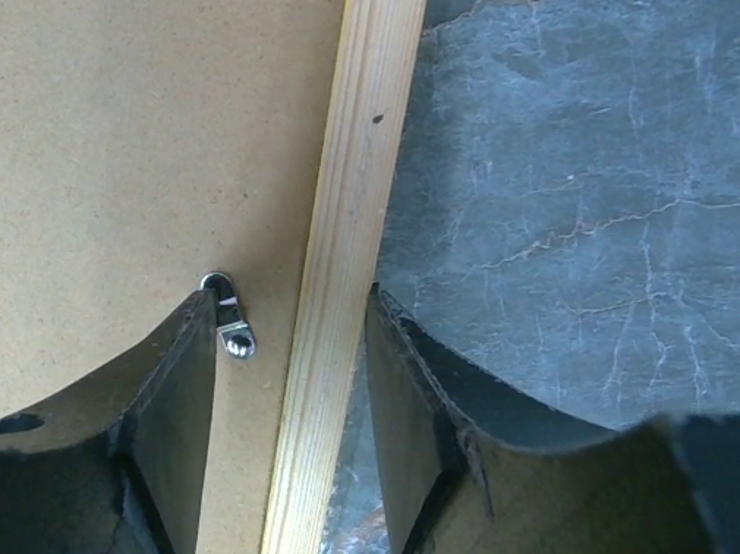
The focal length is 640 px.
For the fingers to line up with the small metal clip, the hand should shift 1.4 cm to the left.
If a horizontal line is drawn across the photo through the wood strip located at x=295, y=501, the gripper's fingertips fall above it.
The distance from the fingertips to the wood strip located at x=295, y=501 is 5.8 cm.
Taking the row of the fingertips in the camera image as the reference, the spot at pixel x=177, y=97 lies above it.
